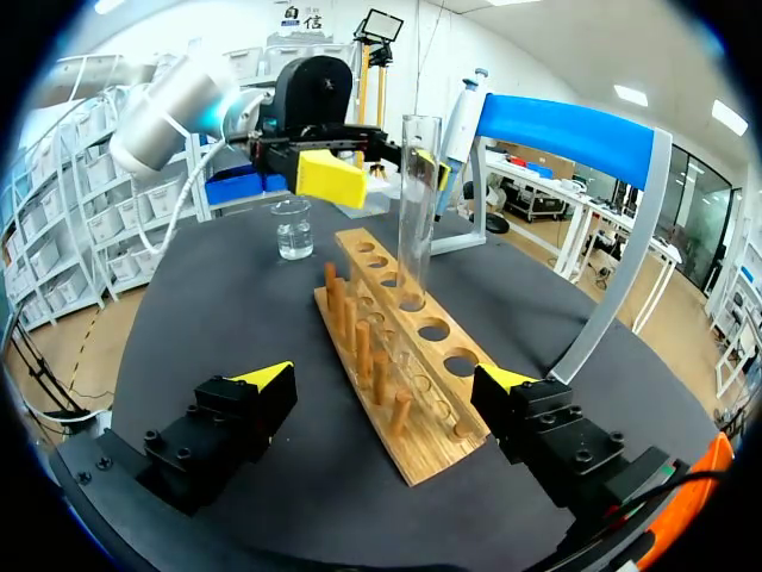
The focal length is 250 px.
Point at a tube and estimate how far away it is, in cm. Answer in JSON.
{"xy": [422, 130], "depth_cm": 10.6}
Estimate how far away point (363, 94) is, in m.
1.362
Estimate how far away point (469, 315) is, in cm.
29.3
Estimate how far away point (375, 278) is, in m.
0.203
